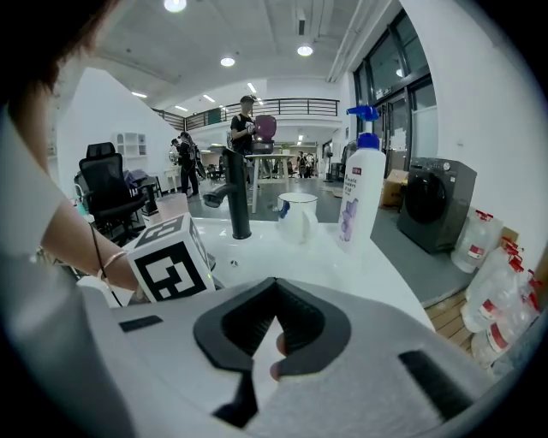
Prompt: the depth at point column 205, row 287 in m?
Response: 0.10

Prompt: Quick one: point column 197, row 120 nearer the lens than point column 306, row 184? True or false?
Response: false

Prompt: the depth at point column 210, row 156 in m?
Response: 6.58

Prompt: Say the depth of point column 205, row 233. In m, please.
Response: 0.30

